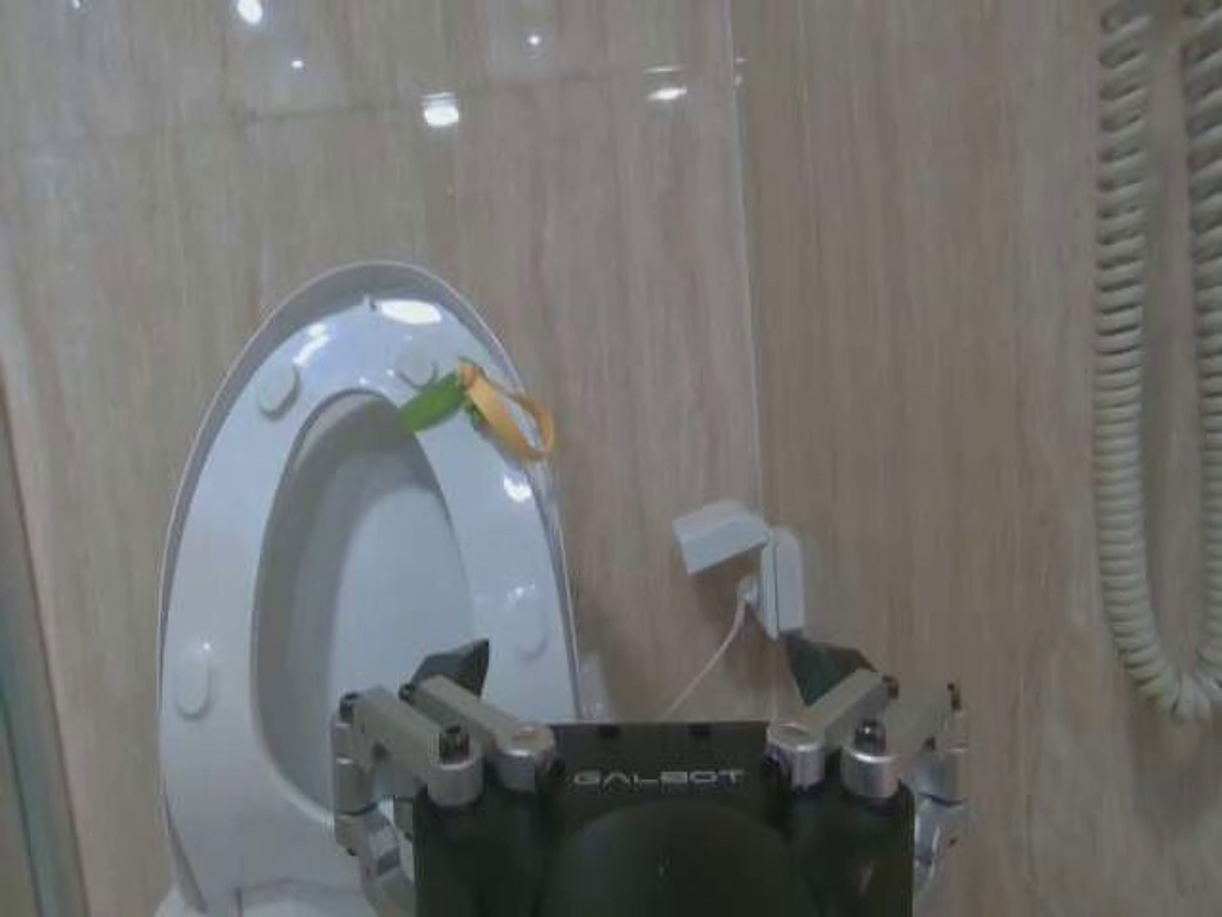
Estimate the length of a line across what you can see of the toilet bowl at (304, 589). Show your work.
Actual size: about 36.9 cm
Opposite edges: (161, 589), (566, 589)
Apparent size = 566 - 161 = 405 px
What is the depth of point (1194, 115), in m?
0.261
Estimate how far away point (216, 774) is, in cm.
54.9
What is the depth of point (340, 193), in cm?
86.5
